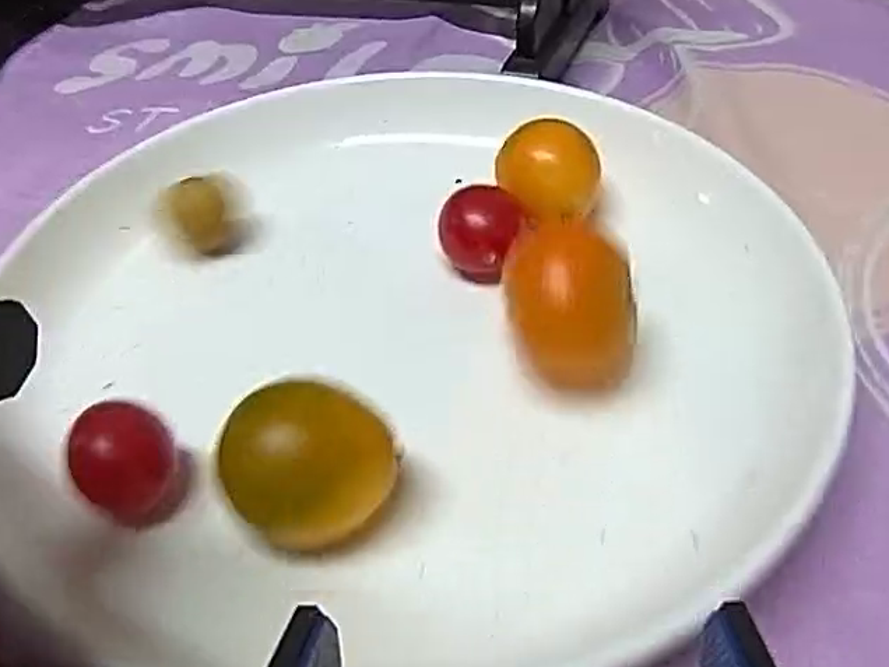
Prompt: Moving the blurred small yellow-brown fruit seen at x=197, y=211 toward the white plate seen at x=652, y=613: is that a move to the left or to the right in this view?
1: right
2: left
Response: 1

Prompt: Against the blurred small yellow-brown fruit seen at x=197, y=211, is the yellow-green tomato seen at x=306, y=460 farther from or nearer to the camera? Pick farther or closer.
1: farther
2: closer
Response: 2

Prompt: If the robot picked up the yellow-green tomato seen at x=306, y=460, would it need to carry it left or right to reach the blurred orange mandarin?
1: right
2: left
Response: 1

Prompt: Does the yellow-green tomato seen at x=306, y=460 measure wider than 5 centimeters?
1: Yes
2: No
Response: 2

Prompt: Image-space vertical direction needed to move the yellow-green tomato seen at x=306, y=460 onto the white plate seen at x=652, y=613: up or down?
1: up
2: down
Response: 2

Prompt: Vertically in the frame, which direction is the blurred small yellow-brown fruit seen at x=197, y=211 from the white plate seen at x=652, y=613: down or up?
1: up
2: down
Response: 1

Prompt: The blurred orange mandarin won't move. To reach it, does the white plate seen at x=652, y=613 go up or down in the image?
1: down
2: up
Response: 2

